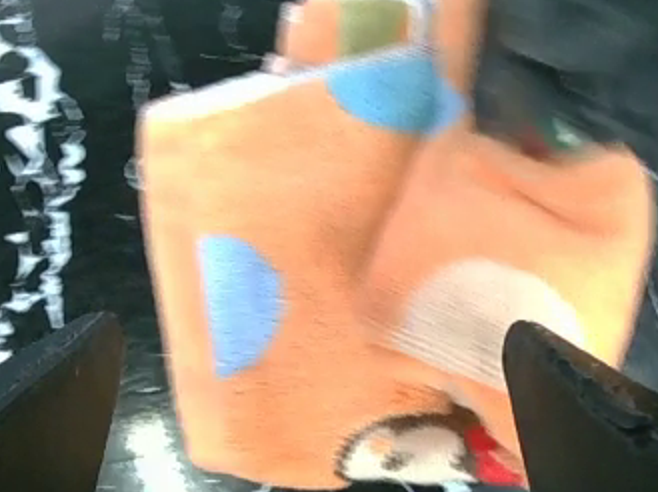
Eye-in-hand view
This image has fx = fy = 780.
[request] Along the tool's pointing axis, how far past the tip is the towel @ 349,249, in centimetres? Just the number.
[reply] 5.8
